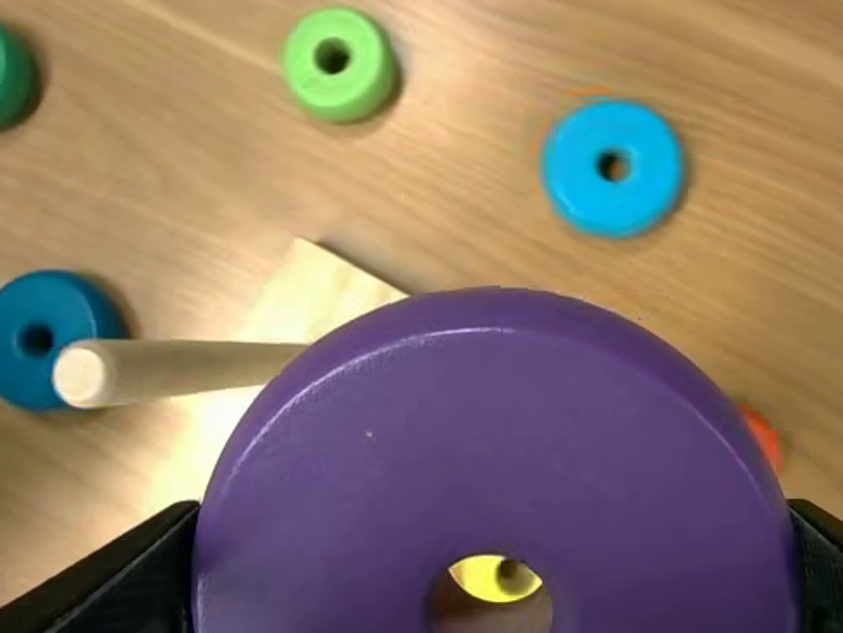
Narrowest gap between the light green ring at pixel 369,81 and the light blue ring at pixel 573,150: 76 mm
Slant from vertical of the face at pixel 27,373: 88°
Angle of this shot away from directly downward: 10°
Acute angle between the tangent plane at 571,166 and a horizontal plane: 2°
